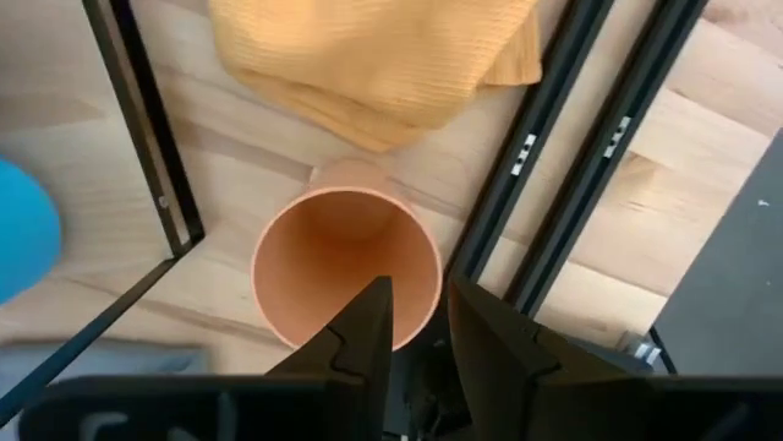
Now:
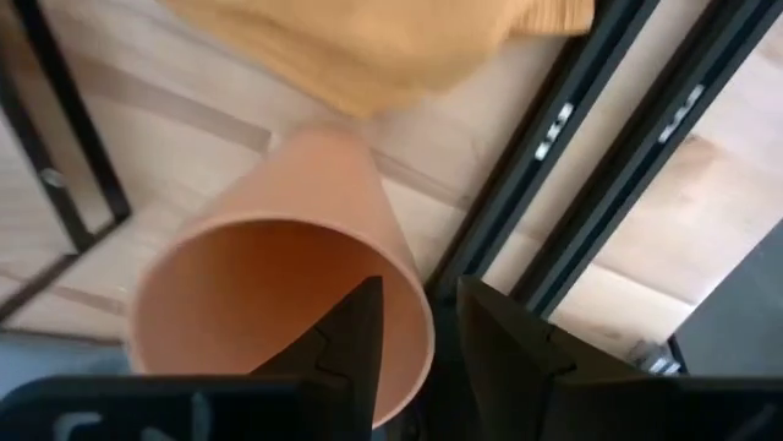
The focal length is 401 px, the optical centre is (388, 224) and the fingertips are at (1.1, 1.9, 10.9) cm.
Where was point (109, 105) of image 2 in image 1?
[196, 153]
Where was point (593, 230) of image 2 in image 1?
[565, 232]
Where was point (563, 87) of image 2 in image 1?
[526, 122]
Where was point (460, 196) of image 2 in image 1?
[459, 210]
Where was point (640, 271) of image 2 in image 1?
[612, 267]
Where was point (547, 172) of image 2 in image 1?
[522, 186]
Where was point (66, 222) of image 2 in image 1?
[168, 235]
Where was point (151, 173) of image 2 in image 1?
[222, 202]
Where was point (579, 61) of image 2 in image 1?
[535, 103]
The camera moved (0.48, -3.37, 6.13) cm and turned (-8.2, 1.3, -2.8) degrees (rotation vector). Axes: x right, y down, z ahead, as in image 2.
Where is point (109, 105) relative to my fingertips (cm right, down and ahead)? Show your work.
Match in image 1: (196, 153)
Lens distortion: small
With the camera's turn undone = (196, 153) rotated by (8.2, -1.3, 2.8) degrees = (182, 80)
Shift in x = 182 − 109 = 73 px
Pixels from centre = 182 − 388 = -206 px
Depth = (focal length × move right − pixels from centre × move ahead) / shift = (401 × 0.48 − (-206) × 6.13) / 73 = (192.48 − (-1262.78)) / 73 = 1455.26 / 73 = 19.9 cm
Right of the camera ≈ -14.0 cm
Down from the camera ≈ -5.9 cm
Offset = (right, down, depth) − fingertips = (-14.0, -5.9, 19.9) − (1.1, 1.9, 10.9) = (-15.1, -7.8, 9.0) cm
Between the fingers? no
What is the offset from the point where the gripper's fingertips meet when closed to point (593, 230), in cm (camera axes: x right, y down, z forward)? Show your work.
Match in image 1: (565, 232)
Lens distortion: small
With the camera's turn undone = (565, 232) rotated by (8.2, -1.3, 2.8) degrees = (556, 183)
Shift in y = 183 − 230 = -47 px
Pixels from centre = 183 − 224 = -41 px
Depth = (focal length × move down − pixels from centre × move ahead) / shift = (401 × (-3.37) − (-41) × 6.13) / (-47) = (-1351.37 − (-251.33)) / (-47) = -1100.04 / (-47) = 23.4 cm
Right of the camera = (x − centre x) × depth / focal length = (593 − 388) × 23.4 / 401 = 12.0 cm
Down from the camera = (y − centre y) × depth / focal length = (230 − 224) × 23.4 / 401 = 0.4 cm
Offset = (right, down, depth) − fingertips = (12.0, 0.4, 23.4) − (1.1, 1.9, 10.9) = (10.9, -1.5, 12.5) cm
Between the fingers? no
